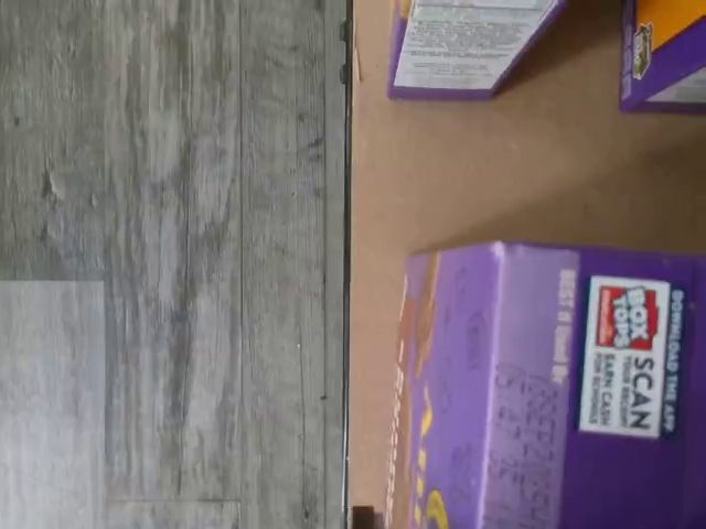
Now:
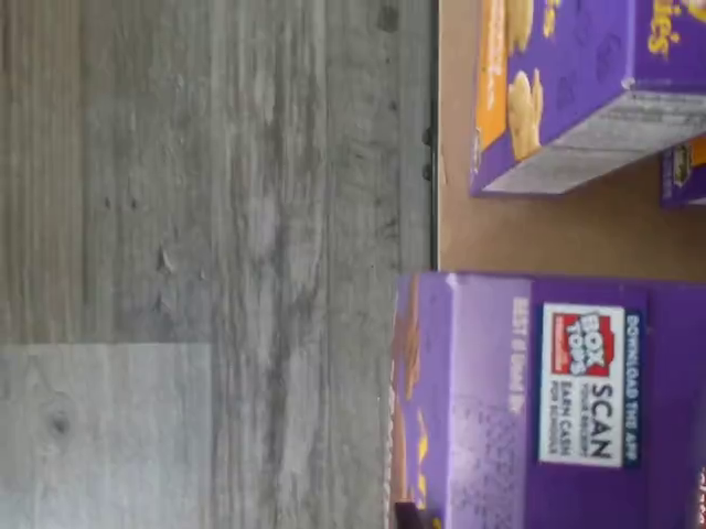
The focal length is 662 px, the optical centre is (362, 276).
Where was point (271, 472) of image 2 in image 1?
[175, 427]
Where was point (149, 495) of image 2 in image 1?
[36, 451]
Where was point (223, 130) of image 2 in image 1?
[118, 33]
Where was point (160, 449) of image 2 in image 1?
[48, 399]
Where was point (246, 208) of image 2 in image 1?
[145, 124]
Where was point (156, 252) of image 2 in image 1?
[41, 176]
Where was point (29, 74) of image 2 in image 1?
out of view
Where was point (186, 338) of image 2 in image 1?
[76, 275]
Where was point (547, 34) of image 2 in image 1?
out of view
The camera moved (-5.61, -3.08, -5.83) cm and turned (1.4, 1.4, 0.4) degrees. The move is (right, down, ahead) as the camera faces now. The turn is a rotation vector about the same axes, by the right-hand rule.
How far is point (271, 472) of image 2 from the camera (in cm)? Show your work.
Same point in image 1: (175, 427)
Lens distortion: small
Corrected for the turn = (175, 427) rotated by (-1.4, -1.4, -0.4) degrees = (157, 447)
Disparity in x = 157 - 271 = -114 px
Pixels from centre = 157 - 362 = -205 px
Depth = (focal length × move right - pixels from centre × move ahead) / disparity = (662 × (-5.61) - (-205) × (-5.83)) / (-114) = (-3713.82 - 1195.15) / (-114) = -4908.97 / (-114) = 43.1 cm
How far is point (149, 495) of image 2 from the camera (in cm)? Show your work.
Same point in image 1: (36, 451)
Lens distortion: small
Corrected for the turn = (36, 451) rotated by (-1.4, -1.4, -0.4) degrees = (15, 473)
Disparity in x = 15 - 149 = -134 px
Pixels from centre = 15 - 362 = -347 px
Depth = (focal length × move right - pixels from centre × move ahead) / disparity = (662 × (-5.61) - (-347) × (-5.83)) / (-134) = (-3713.82 - 2023.01) / (-134) = -5736.83 / (-134) = 42.8 cm
